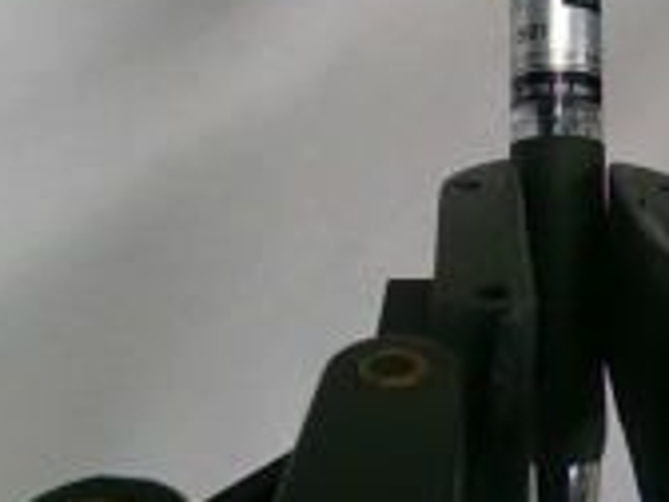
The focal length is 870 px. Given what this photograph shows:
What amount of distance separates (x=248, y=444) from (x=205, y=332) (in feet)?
0.072

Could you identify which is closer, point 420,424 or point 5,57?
point 420,424

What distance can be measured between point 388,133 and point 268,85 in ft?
0.083

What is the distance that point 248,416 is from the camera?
0.540 feet

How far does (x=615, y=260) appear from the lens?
9.4cm

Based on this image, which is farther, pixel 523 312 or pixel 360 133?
pixel 360 133

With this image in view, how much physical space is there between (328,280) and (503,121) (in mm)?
52

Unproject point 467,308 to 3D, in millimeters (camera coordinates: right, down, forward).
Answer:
(12, 5, 78)

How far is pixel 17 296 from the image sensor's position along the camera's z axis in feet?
0.521

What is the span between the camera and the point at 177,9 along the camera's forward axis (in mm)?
171

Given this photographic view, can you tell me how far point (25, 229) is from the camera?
160 millimetres

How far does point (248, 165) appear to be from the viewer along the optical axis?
0.559 feet

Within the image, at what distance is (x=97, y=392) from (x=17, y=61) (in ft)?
0.195

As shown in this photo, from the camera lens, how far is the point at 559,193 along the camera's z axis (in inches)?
3.70

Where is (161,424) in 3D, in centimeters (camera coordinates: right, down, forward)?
(-2.9, 3.0, 16.1)

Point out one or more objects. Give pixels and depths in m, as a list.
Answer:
- black pen [559, 93]: 0.094 m

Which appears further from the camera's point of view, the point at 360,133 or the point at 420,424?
the point at 360,133

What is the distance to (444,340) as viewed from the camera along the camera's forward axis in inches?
3.11
